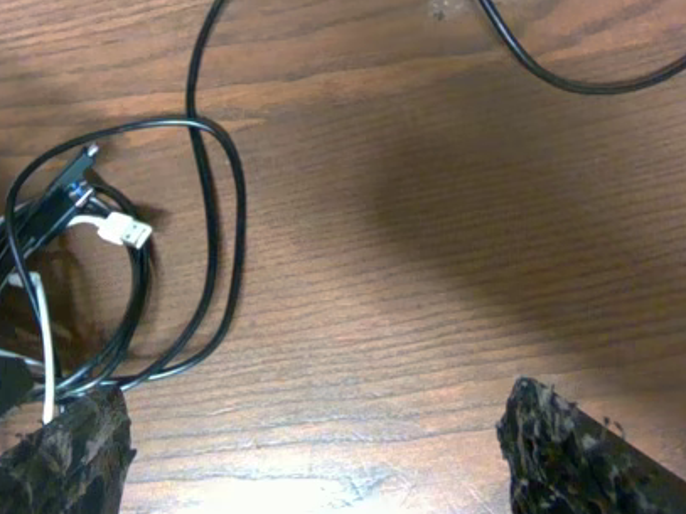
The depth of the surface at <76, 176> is twenty-seven centimetres.
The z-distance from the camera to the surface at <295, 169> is twenty-eight centimetres.
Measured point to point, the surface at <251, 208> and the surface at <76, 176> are nine centimetres apart.
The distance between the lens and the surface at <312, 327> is twenty-six centimetres.
